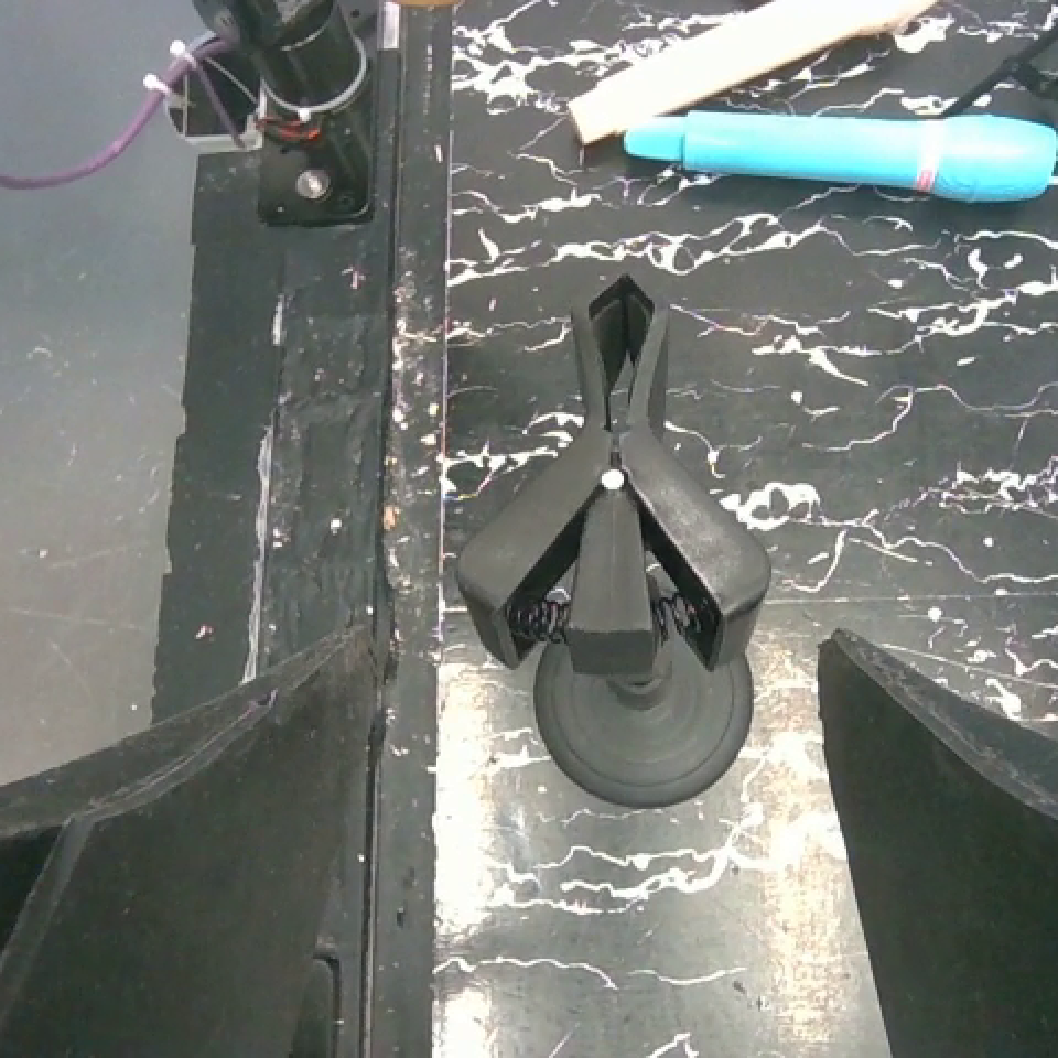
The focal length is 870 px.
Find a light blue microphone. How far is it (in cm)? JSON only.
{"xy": [975, 155], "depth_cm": 46.4}
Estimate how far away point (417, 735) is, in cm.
44.6
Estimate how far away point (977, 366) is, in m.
0.473
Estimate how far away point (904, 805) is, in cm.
10.6
